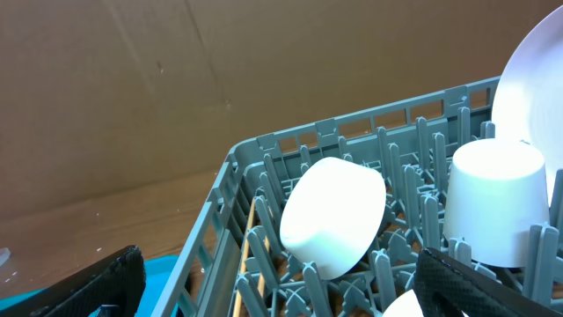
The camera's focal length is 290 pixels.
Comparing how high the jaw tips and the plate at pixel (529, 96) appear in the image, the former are lower.
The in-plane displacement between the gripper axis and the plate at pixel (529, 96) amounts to 10 inches to the right and 0 inches up.
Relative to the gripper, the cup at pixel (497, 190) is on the right.
